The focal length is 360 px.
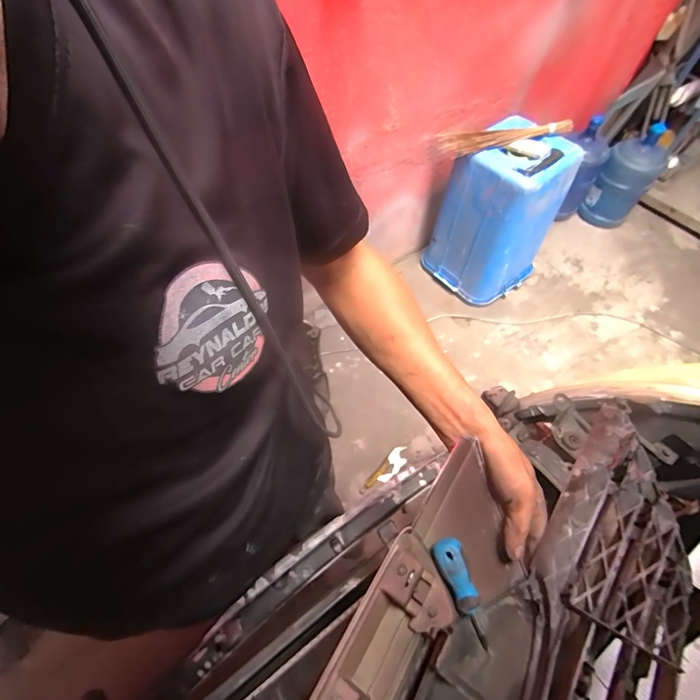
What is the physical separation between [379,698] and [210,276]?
0.375 meters

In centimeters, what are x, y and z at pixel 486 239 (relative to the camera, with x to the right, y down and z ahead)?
(54.3, -43.9, 142.6)

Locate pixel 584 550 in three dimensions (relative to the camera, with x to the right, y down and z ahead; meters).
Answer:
(0.218, 0.186, 0.333)

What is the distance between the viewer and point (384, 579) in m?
0.322

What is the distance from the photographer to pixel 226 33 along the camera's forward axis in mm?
180

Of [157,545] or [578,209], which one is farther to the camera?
[578,209]

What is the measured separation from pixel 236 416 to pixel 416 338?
0.708 feet

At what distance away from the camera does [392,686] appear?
319 mm

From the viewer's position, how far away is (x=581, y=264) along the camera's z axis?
1771 mm

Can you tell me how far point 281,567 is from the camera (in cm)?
66.9

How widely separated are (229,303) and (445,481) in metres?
0.283

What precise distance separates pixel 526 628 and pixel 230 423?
33.2 cm

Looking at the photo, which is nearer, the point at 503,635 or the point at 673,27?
the point at 503,635

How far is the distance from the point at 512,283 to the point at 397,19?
110.0cm

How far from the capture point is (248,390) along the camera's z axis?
264 millimetres

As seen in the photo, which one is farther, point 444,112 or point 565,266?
point 565,266

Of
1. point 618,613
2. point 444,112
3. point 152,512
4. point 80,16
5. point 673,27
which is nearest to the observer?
point 80,16

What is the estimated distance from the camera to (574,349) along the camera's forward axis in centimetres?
158.1

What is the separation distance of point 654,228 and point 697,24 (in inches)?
34.19

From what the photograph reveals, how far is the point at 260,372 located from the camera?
26.6cm

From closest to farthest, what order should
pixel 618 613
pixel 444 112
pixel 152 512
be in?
pixel 152 512 < pixel 618 613 < pixel 444 112

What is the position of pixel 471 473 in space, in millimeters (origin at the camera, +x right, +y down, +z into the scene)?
(125, 126, 366)

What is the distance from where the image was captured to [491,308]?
1763mm
